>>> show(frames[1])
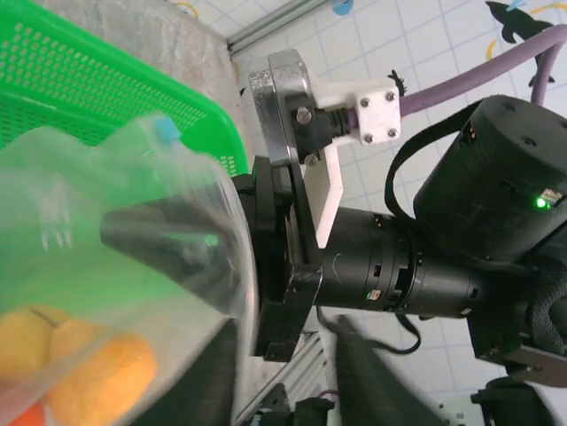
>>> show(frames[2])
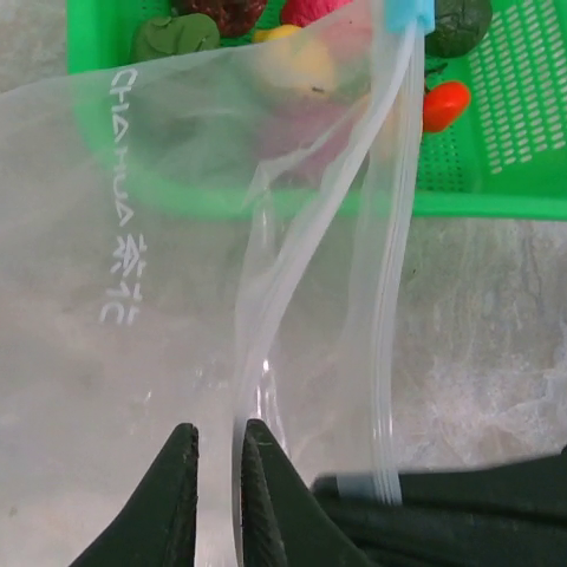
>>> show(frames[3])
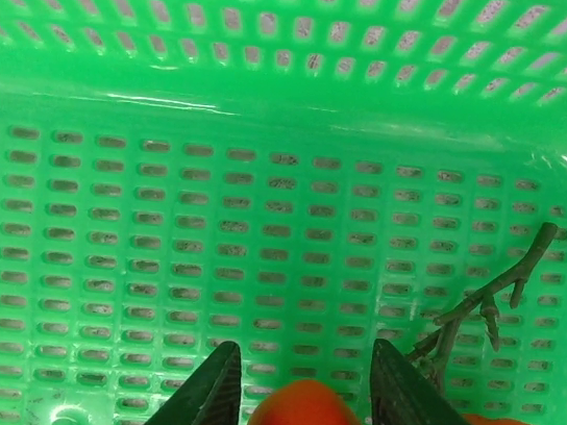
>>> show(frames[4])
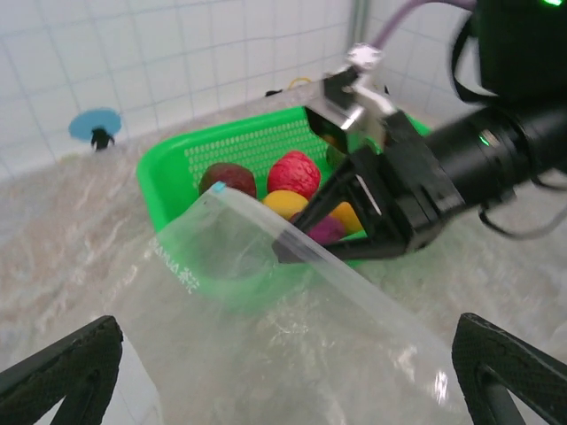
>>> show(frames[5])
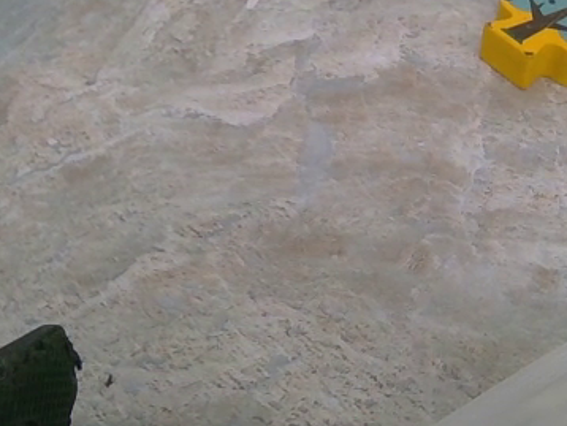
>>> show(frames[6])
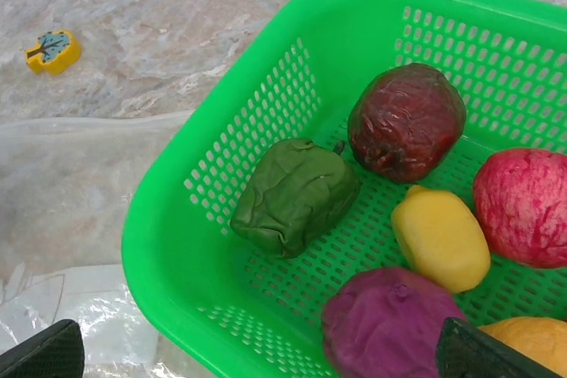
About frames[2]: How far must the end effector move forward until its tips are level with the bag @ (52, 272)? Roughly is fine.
Roughly 20 cm.
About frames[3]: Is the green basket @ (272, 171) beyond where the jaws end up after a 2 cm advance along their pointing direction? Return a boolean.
true
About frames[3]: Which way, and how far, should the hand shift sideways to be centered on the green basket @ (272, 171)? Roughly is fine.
1 cm left.
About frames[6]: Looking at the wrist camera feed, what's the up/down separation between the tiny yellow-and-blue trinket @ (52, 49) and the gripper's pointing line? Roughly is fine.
Target offset 3 cm up.
